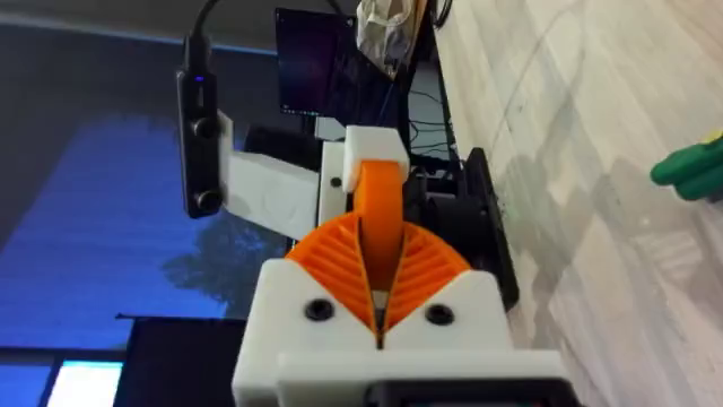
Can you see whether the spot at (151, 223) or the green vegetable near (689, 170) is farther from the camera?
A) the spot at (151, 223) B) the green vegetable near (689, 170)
A
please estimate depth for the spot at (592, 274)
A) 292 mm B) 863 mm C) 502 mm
A
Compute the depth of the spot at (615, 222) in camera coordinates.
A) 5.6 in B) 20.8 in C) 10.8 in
C
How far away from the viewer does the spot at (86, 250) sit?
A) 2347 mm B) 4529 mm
A
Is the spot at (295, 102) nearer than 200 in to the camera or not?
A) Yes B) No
A
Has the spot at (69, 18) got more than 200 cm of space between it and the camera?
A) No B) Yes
B
